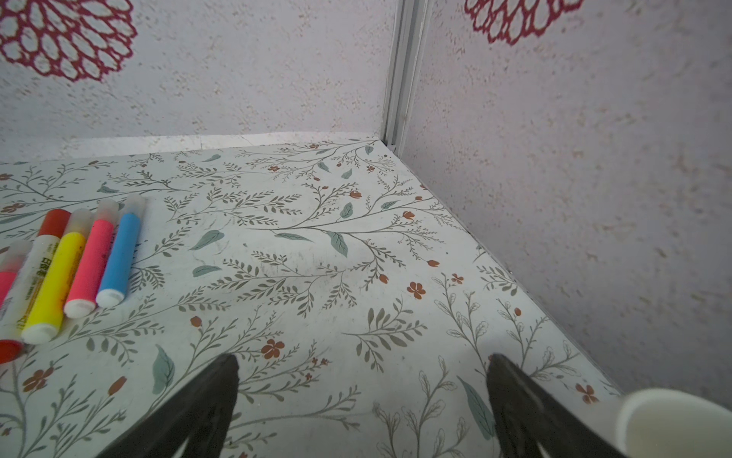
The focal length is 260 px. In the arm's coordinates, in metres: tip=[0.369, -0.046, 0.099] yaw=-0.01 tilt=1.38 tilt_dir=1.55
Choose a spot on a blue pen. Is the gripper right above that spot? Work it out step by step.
Blue pen: at (113, 288)
Where the gripper would land: (352, 445)
Gap right in the image ≈ -0.183 m
Gap up in the image ≈ 0.082 m
Image right, in the arm's axes = (cos(yaw), sin(yaw)) = (cos(-0.01), sin(-0.01)) = (1.000, -0.010)
Image up, in the arm's axes = (-sin(yaw), cos(yaw)) = (0.010, 1.000)
Move = gap right × image right + gap up × image up = -0.183 × (1.000, -0.010) + 0.082 × (0.010, 1.000) = (-0.182, 0.084) m
Target = tip + move = (0.369, -0.046) + (-0.182, 0.084) = (0.187, 0.038) m
Distance to move = √((-0.182)² + 0.084²) = 0.200 m
Lined up (within 0.02 m)? 0.200 ≥ 0.02, so no
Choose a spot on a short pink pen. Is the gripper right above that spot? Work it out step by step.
Short pink pen: at (80, 306)
Where the gripper would land: (352, 445)
Gap right in the image ≈ -0.197 m
Gap up in the image ≈ 0.069 m
Image right, in the arm's axes = (cos(yaw), sin(yaw)) = (cos(-0.01), sin(-0.01)) = (1.000, -0.010)
Image up, in the arm's axes = (-sin(yaw), cos(yaw)) = (0.010, 1.000)
Move = gap right × image right + gap up × image up = -0.197 × (1.000, -0.010) + 0.069 × (0.010, 1.000) = (-0.196, 0.071) m
Target = tip + move = (0.369, -0.046) + (-0.196, 0.071) = (0.173, 0.025) m
Distance to move = √((-0.196)² + 0.071²) = 0.208 m
Lined up (within 0.02 m)? 0.208 ≥ 0.02, so no
